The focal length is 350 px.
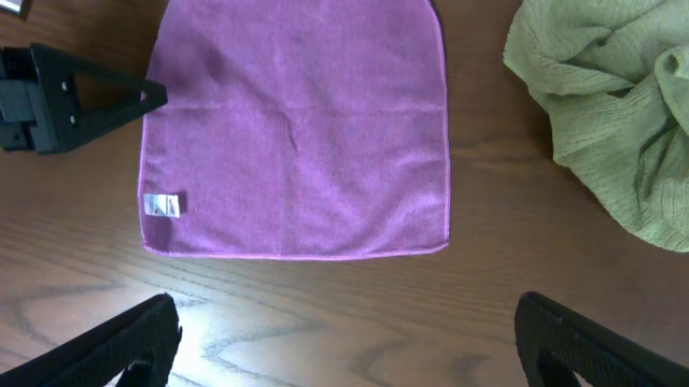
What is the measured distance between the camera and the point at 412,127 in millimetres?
343

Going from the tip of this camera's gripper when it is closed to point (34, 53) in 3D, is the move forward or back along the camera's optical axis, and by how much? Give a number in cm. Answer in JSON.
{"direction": "forward", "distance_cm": 10.9}

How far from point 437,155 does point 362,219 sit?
97mm

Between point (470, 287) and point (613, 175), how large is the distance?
0.565ft

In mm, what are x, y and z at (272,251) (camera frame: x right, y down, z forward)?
(-65, 56, 333)

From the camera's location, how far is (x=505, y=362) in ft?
1.104

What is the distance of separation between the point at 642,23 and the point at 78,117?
483 millimetres

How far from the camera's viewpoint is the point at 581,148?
325 millimetres

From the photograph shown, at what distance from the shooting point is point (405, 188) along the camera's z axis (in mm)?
338

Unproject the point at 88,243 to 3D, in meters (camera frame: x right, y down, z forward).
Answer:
(-0.241, 0.049, 0.330)

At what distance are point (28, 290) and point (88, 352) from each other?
36.3 centimetres

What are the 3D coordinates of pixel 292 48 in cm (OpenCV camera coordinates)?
(-4.9, -14.2, 34.5)

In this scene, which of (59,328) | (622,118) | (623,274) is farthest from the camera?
(623,274)

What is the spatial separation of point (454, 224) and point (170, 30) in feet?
1.121

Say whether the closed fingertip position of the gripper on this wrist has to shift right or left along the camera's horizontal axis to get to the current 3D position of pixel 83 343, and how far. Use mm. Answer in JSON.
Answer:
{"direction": "left", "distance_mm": 51}

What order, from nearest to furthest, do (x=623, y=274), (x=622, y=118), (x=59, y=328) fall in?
(x=622, y=118) → (x=59, y=328) → (x=623, y=274)

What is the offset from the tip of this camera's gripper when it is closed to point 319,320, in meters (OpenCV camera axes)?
(-0.021, 0.089, 0.239)

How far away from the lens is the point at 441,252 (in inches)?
13.44

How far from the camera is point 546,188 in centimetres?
34.9

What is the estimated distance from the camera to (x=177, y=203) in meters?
0.333

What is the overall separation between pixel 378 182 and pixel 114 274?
10.49 inches

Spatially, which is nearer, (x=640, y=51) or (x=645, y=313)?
(x=640, y=51)

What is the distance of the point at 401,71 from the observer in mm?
346

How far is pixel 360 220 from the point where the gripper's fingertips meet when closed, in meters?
0.242

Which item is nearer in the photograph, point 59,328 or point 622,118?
point 622,118

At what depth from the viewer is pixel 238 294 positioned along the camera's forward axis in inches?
13.08

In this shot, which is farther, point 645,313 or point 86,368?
point 645,313
